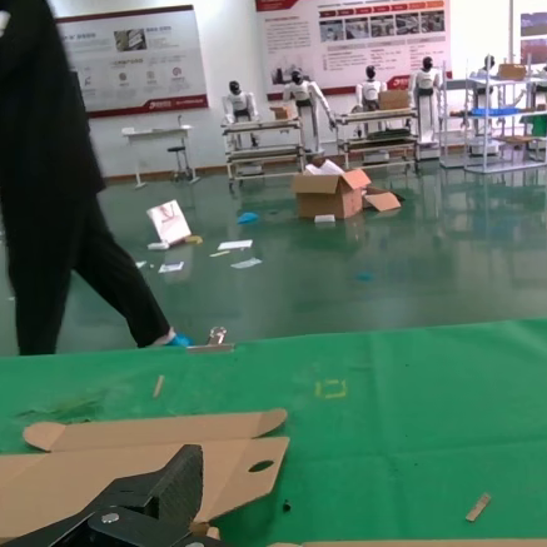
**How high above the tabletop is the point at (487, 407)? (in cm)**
It's 0.0cm up.

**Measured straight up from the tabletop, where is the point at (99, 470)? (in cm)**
Its height is 1.5cm.

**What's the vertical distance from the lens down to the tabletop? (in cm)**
It's 36.1cm up.

